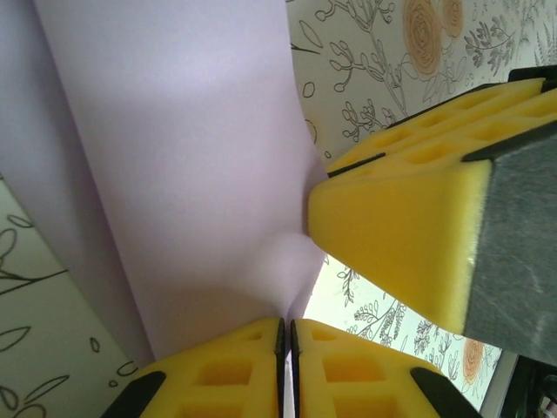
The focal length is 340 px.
**In this picture, how far from the camera is the spot at (526, 385)?**
Estimated at 32.8 centimetres.

**What is the distance between the lavender paper at (192, 157) and the spot at (538, 244), measured point to point?**
About 6.6 centimetres apart.

**Does the spot at (529, 32) appear deeper in the image than the spot at (538, 244)? Write 1 for yes and 0 for no.**
1

**Give me the direct distance from the spot at (448, 40) to the spot at (362, 39).**
Close to 8.3 centimetres.

**Kindly provide the distance between the spot at (526, 385) and the spot at (529, 32).**
Approximately 32.8 centimetres.

**Judging from the image, how far is the spot at (174, 188) from the spot at (124, 152)?**
Somewhere around 1.1 centimetres.

**Between the spot at (448, 40) and the spot at (124, 152), which is at greater depth?**
It would be the spot at (448, 40).

